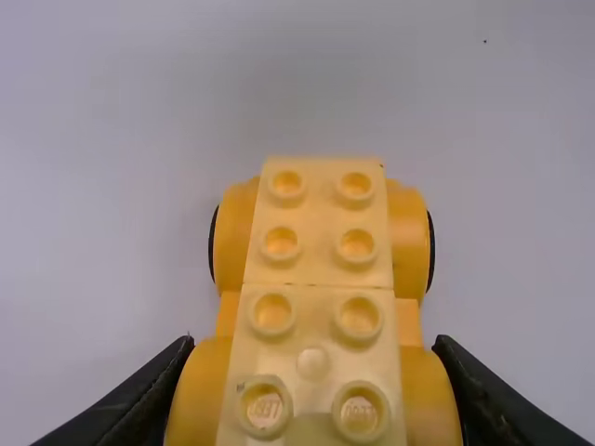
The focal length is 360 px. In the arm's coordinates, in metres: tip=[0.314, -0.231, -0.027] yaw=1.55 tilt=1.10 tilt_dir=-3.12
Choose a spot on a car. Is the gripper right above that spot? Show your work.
Car: at (252, 223)
Spot straight below the gripper: (307, 358)
Gap right in the picture ≈ -0.011 m
Gap up in the picture ≈ 0.026 m
Picture right, in the arm's axes = (cos(yaw), sin(yaw)) = (cos(1.55), sin(1.55)) = (0.021, 1.000)
Picture up, in the arm's axes = (-sin(yaw), cos(yaw)) = (-1.000, 0.021)
Move = gap right × picture right + gap up × picture up = -0.011 × (0.021, 1.000) + 0.026 × (-1.000, 0.021) = (-0.026, -0.010) m
Goal = tip + move = (0.314, -0.231) + (-0.026, -0.010) = (0.288, -0.241) m
Distance to move = √((-0.026)² + (-0.010)²) = 0.028 m
Lined up (within 0.02 m)? 0.028 ≥ 0.02, so no
